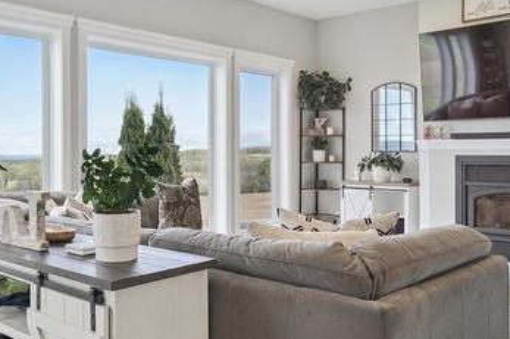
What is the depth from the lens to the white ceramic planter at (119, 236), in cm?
173.1
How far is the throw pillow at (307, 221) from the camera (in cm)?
246.9
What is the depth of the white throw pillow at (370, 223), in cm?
236.1
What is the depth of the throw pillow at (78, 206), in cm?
353.8
